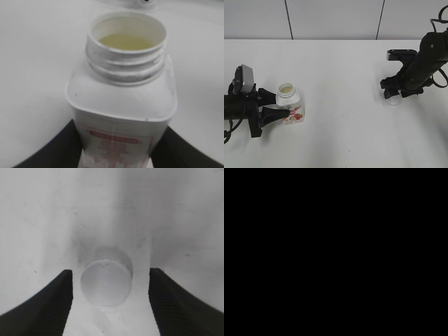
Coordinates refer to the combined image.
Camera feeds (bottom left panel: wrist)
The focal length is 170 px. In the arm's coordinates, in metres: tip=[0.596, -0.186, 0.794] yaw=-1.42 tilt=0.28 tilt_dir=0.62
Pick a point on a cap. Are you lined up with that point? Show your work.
Cap: at (106, 281)
Going straight down, the gripper lands at: (113, 274)
Error right in the picture ≈ -0.006 m
Error up in the picture ≈ -0.005 m
Picture right, in the arm's axes = (cos(yaw), sin(yaw)) = (cos(-1.42), sin(-1.42)) = (0.150, -0.989)
Picture up, in the arm's axes = (-sin(yaw), cos(yaw)) = (0.989, 0.150)
Move = error right × picture right + error up × picture up = -0.006 × (0.150, -0.989) + (-0.005) × (0.989, 0.150) = (-0.006, 0.005) m
Goal = tip + move = (0.596, -0.186) + (-0.006, 0.005) = (0.590, -0.181) m
Distance to move = √((-0.006)² + 0.005²) = 0.008 m
Lined up (within 0.02 m)? 0.008 < 0.02, so yes
